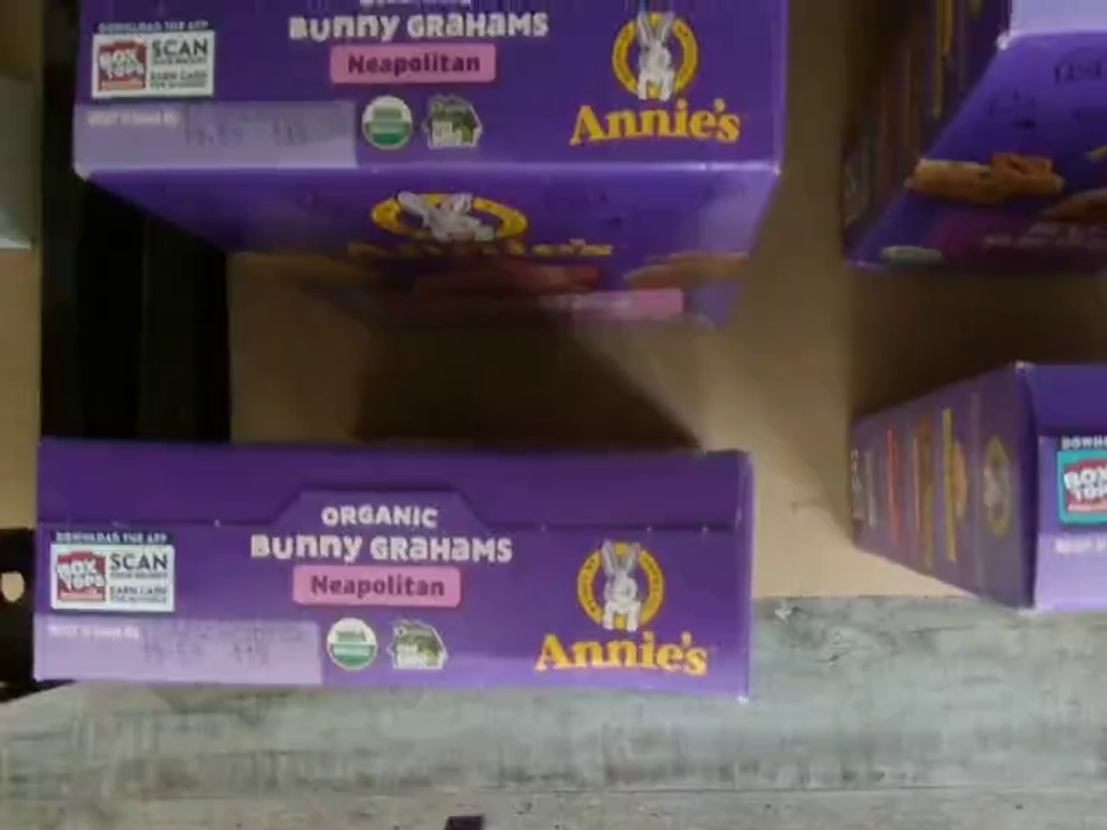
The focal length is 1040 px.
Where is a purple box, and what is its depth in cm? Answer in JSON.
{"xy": [336, 566], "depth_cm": 19.4}
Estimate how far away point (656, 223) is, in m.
0.228
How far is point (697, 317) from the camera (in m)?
0.359
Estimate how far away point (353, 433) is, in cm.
40.1
